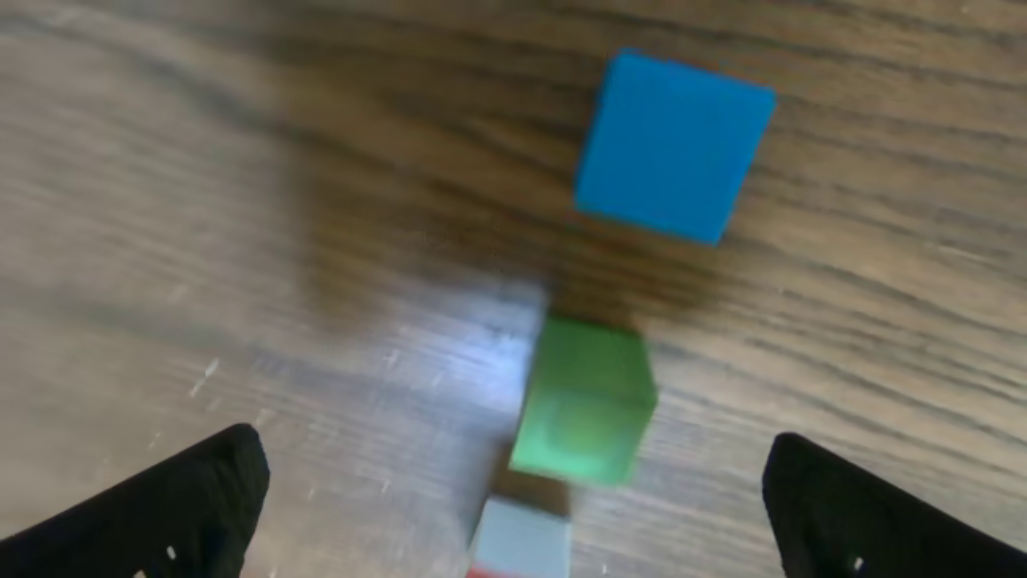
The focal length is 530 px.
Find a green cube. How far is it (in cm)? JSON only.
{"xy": [586, 402], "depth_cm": 10.6}
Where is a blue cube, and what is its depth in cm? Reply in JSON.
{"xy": [674, 145], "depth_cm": 8.6}
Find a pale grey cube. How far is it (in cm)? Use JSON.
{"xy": [522, 538], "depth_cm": 14.4}
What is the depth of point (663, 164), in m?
0.09
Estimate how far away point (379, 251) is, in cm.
12.8
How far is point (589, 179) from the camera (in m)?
0.09
